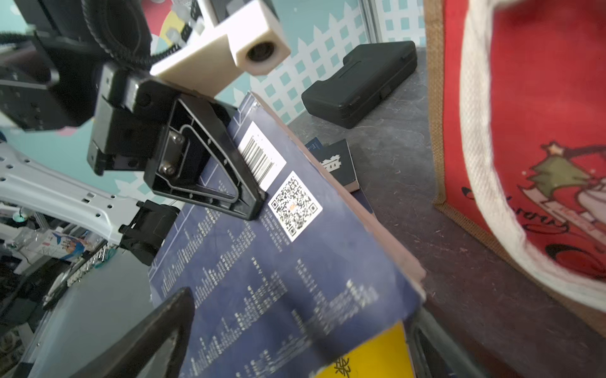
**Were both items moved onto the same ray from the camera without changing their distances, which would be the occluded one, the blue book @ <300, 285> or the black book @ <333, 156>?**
the black book

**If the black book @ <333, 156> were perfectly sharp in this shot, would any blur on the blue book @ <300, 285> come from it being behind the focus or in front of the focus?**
in front of the focus

